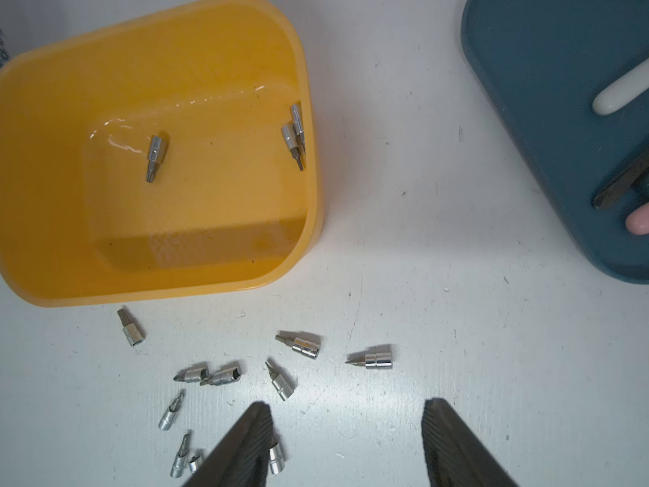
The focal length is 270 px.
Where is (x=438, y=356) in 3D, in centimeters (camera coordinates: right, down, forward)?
(8.7, 8.1, 20.8)

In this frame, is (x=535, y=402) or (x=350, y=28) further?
(x=350, y=28)

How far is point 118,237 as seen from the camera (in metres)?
0.246

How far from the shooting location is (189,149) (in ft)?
0.778

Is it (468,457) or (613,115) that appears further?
(613,115)

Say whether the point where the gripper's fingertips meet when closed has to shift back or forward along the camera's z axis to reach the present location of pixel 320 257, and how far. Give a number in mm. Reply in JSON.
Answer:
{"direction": "forward", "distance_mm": 129}

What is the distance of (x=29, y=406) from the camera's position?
261 mm

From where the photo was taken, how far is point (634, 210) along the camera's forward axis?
7.36 inches

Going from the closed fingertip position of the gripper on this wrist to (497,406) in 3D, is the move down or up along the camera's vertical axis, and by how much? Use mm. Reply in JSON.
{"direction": "down", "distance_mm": 59}

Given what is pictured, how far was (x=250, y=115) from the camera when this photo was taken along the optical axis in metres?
0.229

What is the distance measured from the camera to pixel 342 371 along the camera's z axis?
0.715 ft

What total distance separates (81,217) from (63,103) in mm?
90

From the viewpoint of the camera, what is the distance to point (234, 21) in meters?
0.176

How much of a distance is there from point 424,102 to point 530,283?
14.8 cm

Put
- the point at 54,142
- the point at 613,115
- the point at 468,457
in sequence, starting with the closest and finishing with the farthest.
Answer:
the point at 468,457
the point at 613,115
the point at 54,142

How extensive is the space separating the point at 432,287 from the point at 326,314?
0.276 ft

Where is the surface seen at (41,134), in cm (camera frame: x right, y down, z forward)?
(-24.3, -8.7, 23.2)

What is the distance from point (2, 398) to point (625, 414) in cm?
54.1

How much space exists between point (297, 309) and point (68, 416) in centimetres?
25.1

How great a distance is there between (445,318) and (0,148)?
1.207ft

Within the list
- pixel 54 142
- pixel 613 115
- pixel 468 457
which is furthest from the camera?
pixel 54 142

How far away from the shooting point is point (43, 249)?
0.230 m

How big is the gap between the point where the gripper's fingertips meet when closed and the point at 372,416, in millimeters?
146

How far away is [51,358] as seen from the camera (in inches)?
10.15

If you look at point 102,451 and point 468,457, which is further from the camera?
point 102,451

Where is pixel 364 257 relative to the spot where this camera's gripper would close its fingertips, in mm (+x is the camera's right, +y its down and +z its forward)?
(28, -42, 124)

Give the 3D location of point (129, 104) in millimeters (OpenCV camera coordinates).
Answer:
(-169, -112, 236)
